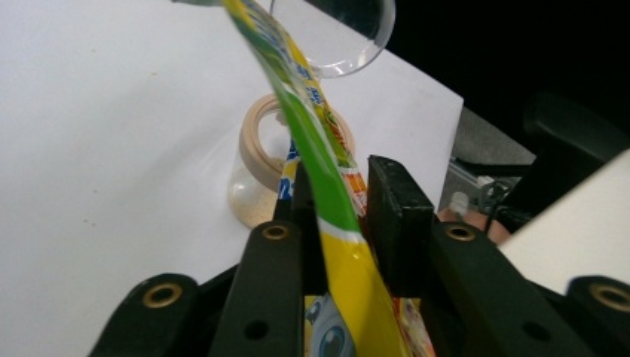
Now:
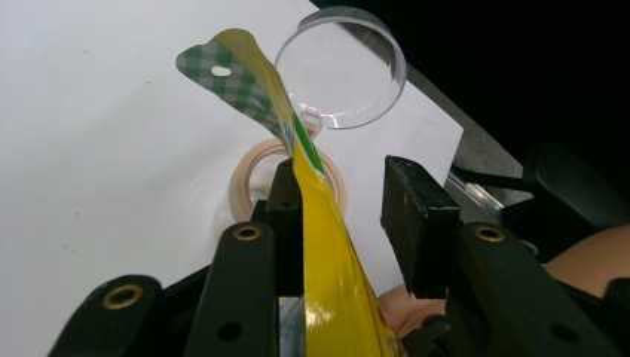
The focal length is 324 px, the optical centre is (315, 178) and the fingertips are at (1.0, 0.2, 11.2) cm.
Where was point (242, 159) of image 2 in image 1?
[246, 118]
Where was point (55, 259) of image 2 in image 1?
[80, 233]
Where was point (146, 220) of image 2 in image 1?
[163, 195]
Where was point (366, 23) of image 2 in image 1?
out of view
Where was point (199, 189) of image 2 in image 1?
[211, 164]
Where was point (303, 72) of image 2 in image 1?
[299, 22]
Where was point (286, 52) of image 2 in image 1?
[278, 5]
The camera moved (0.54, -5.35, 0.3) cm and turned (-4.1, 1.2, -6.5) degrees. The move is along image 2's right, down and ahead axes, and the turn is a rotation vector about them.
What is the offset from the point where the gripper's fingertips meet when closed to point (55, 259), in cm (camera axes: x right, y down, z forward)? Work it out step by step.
In image 1: (80, 233)
Lens distortion: small
Corrected for the turn = (80, 233) rotated by (4.1, -1.2, 6.5) degrees = (68, 183)
Shift in y = 183 − 259 = -76 px
Pixels from centre = 183 − 178 = 5 px
Depth = (focal length × move down − pixels from centre × move ahead) / shift = (324 × (-5.35) − 5 × 0.3) / (-76) = (-1733.4 − 1.5) / (-76) = -1734.9 / (-76) = 22.8 cm
Right of the camera ≈ -18.5 cm
Down from the camera ≈ 5.8 cm
From the fingertips = (right, down, depth) − fingertips = (-18.5, 5.8, 22.8) − (1.0, 0.2, 11.2) = (-19.5, 5.6, 11.6) cm
Would the fingertips close on that exact spot? no
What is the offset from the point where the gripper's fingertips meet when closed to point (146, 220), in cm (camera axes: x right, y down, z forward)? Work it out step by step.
In image 1: (163, 195)
Lens distortion: small
Corrected for the turn = (163, 195) rotated by (4.1, -1.2, 6.5) degrees = (155, 154)
Shift in y = 154 − 220 = -66 px
Pixels from centre = 154 − 178 = -24 px
Depth = (focal length × move down − pixels from centre × move ahead) / shift = (324 × (-5.35) − (-24) × 0.3) / (-66) = (-1733.4 − (-7.2)) / (-66) = -1726.2 / (-66) = 26.2 cm
Right of the camera = (x − centre x) × depth / focal length = (146 − 315) × 26.2 / 324 = -13.7 cm
Down from the camera = (y − centre y) × depth / focal length = (220 − 178) × 26.2 / 324 = 3.4 cm
From the fingertips = (right, down, depth) − fingertips = (-13.7, 3.4, 26.2) − (1.0, 0.2, 11.2) = (-14.7, 3.2, 15.0) cm
Would the fingertips close on that exact spot? no
